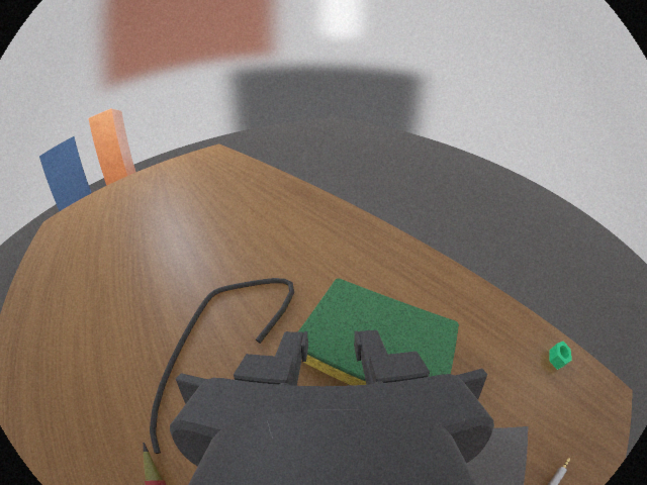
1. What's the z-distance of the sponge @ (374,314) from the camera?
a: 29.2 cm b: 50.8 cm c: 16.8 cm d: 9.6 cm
c
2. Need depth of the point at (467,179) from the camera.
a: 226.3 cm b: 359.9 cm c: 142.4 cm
a
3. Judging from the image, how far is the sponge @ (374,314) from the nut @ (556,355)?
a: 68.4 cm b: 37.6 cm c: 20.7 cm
c
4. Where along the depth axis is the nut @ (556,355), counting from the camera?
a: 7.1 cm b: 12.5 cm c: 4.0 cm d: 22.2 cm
b
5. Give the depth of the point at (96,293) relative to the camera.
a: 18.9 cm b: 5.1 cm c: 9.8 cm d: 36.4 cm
a
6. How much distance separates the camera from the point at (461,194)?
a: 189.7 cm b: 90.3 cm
a
